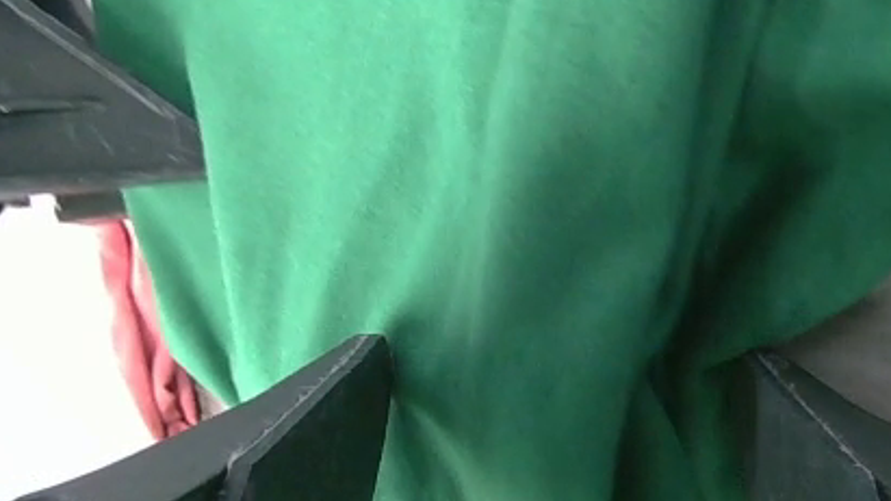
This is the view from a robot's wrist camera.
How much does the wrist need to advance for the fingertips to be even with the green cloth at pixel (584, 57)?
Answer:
The along-axis distance from the fingertips to the green cloth at pixel (584, 57) works out to 1.7 cm.
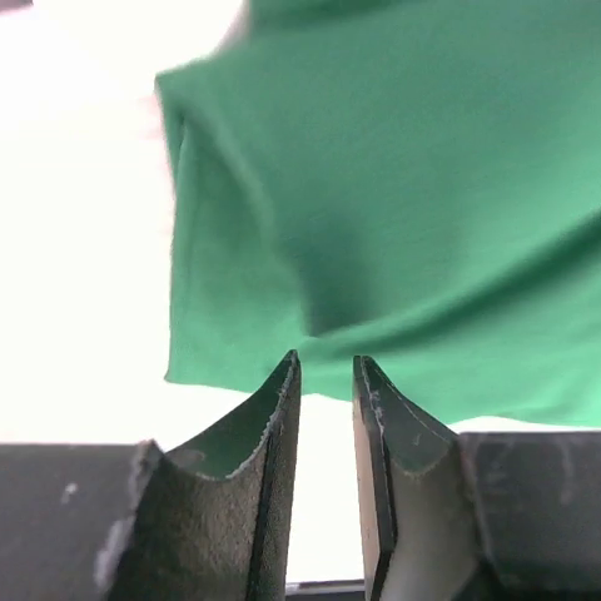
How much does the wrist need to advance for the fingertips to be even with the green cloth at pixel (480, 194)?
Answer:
The along-axis distance from the fingertips to the green cloth at pixel (480, 194) works out to 7.3 cm.
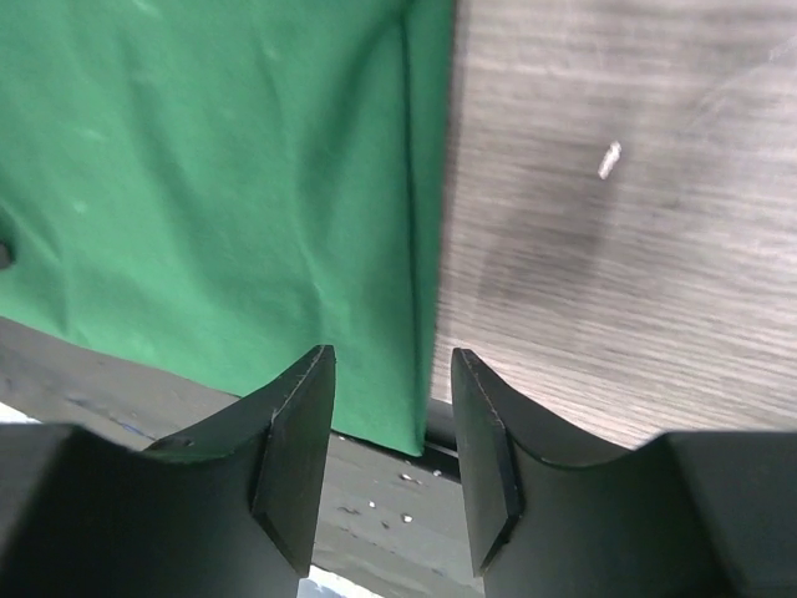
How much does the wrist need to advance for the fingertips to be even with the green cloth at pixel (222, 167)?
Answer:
The along-axis distance from the fingertips to the green cloth at pixel (222, 167) works out to 5.2 cm.
